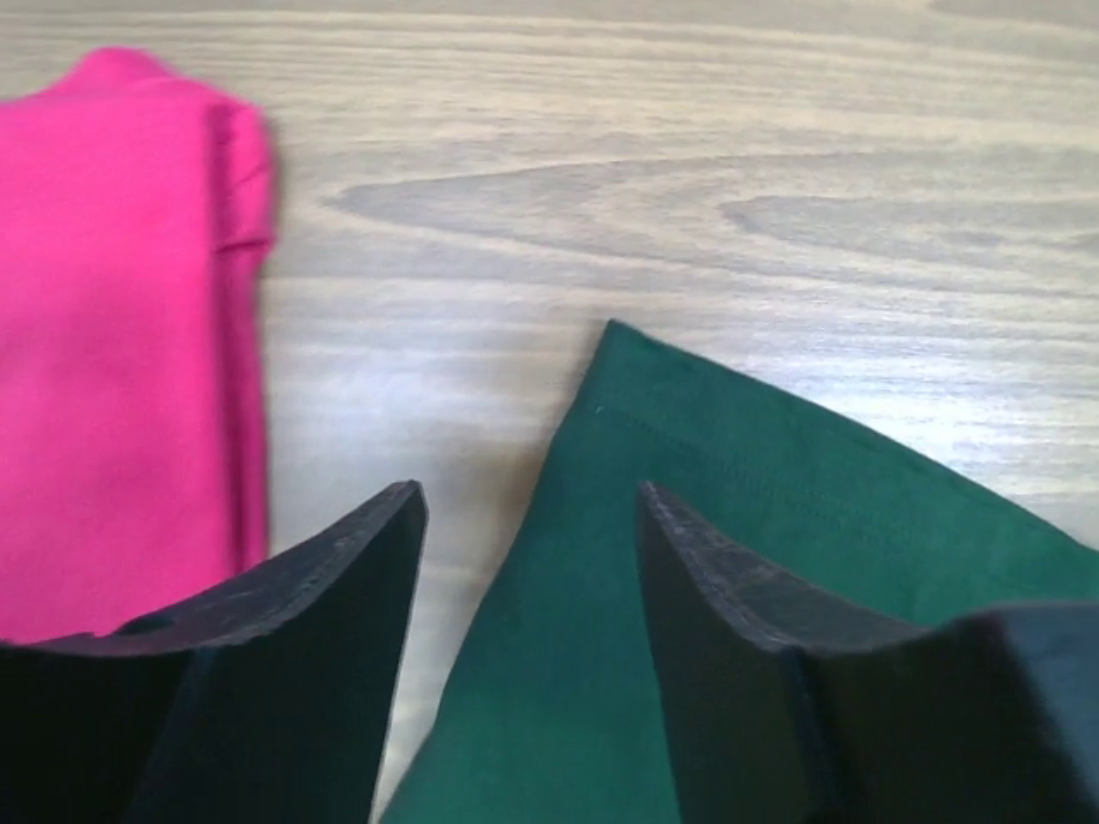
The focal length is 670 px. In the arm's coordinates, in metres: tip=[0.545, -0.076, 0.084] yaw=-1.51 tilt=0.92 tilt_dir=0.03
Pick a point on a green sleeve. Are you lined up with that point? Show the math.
Green sleeve: at (627, 455)
Where the gripper would land if it went straight down: (530, 479)
Gap right in the image: about 0.030 m
Gap up in the image: about 0.007 m
Image right, in the arm's axes = (cos(yaw), sin(yaw)) = (cos(-1.51), sin(-1.51)) = (0.061, -0.998)
Image up, in the arm's axes = (-sin(yaw), cos(yaw)) = (0.998, 0.061)
Move = gap right * image right + gap up * image up = 0.030 * (0.061, -0.998) + 0.007 * (0.998, 0.061) = (0.009, -0.030) m
Target = tip + move = (0.545, -0.076) + (0.009, -0.030) = (0.554, -0.106) m
Distance to move = sqrt(0.009^2 + (-0.030)^2) = 0.031 m
Lined up (within 0.02 m)? 0.031 >= 0.02, so no
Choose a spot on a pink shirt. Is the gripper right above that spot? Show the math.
Pink shirt: at (121, 328)
Where the gripper would land if it went straight down: (530, 479)
Gap right in the image: about -0.112 m
Gap up in the image: about 0.044 m
Image right, in the arm's axes = (cos(yaw), sin(yaw)) = (cos(-1.51), sin(-1.51)) = (0.061, -0.998)
Image up, in the arm's axes = (-sin(yaw), cos(yaw)) = (0.998, 0.061)
Move = gap right * image right + gap up * image up = -0.112 * (0.061, -0.998) + 0.044 * (0.998, 0.061) = (0.037, 0.114) m
Target = tip + move = (0.545, -0.076) + (0.037, 0.114) = (0.582, 0.038) m
Distance to move = sqrt(0.037^2 + 0.114^2) = 0.120 m
Lined up (within 0.02 m)? 0.120 >= 0.02, so no
